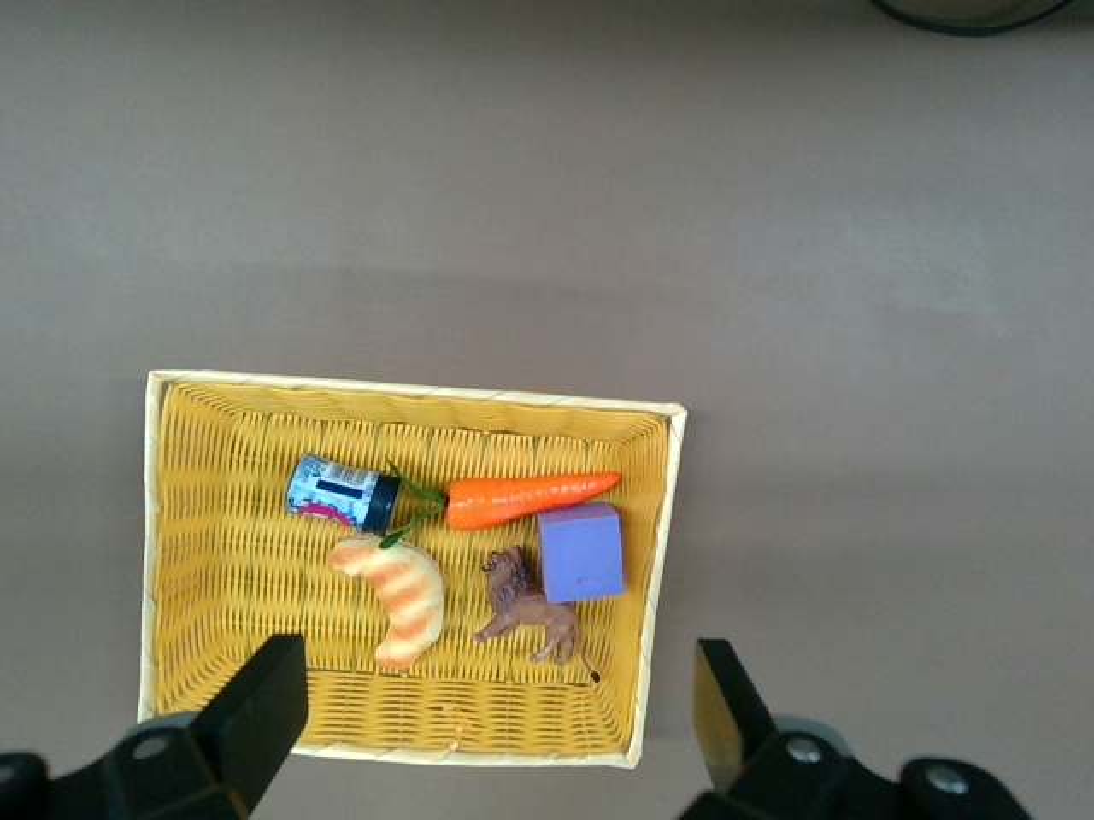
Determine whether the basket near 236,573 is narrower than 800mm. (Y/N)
Y
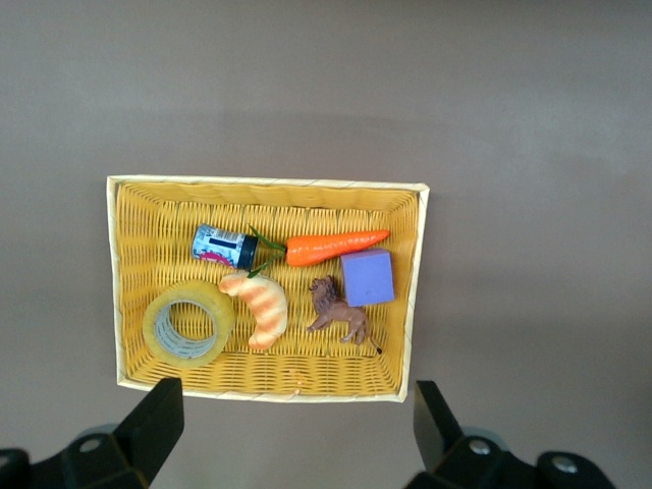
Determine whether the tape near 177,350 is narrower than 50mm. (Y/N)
N
